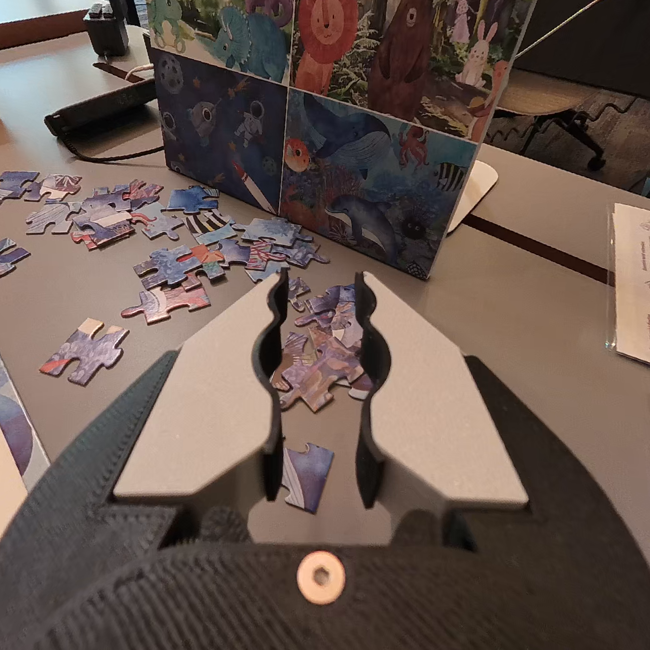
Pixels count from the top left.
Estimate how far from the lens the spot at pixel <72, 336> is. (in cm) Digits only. 26.6
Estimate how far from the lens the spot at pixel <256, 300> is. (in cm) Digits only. 11.4
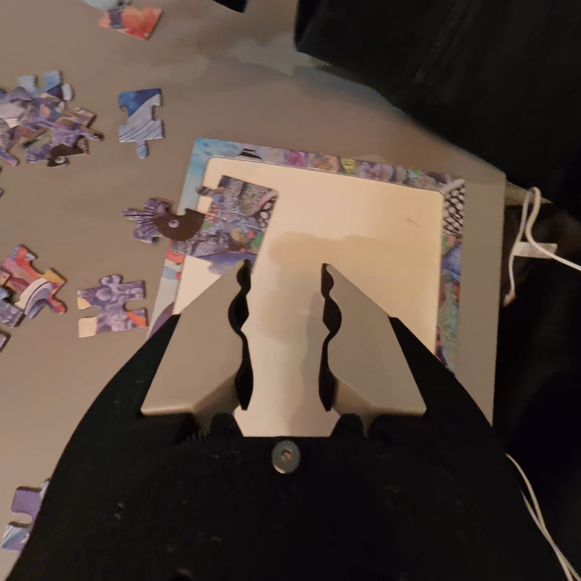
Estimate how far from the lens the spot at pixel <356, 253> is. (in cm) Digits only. 18.2
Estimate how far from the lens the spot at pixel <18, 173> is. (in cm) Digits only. 19.0
